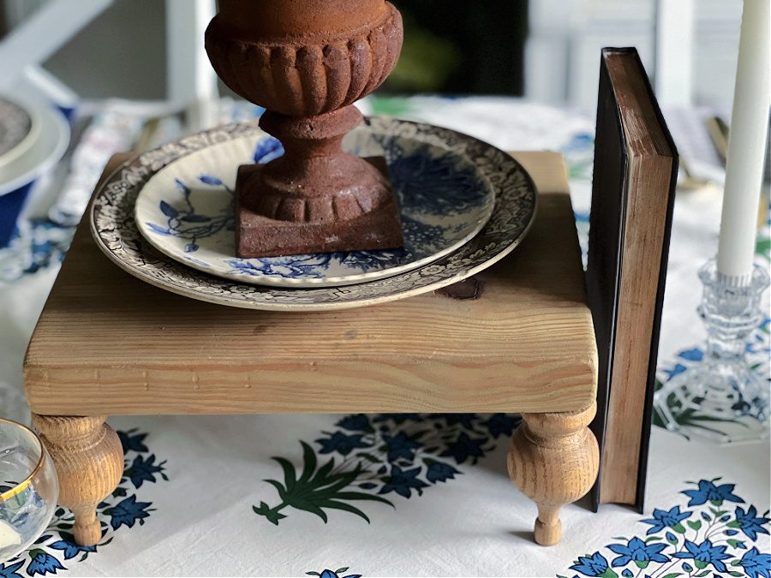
Which item takes up more length in the real world, the stacked plate near (200, 238) or the urn pedestal base near (313, 232)? Answer in a sentence. Answer: The stacked plate comes out bigger.
how long is the wooden pedestal near (328, 358)
Report lengths in cm. Tell me briefly. Answer: Around 30.5 centimetres long.
From end to end, how long is the black book near (628, 267), in cm? Tell me briefly. Answer: 25.0 centimetres end to end.
I need the length of the floral transferware plate near (348, 296). Report lengths in cm. Answer in a sentence. Answer: It measures roughly 25.2 centimetres.
Estimate the distance from the camera to the urn pedestal base near (313, 232). Report lengths in cm. Tell me briefly. Answer: Close to 90.4 centimetres.
the depth at the wooden pedestal near (328, 358), in cm? Answer in a sentence. Answer: That's 83.8 centimetres.
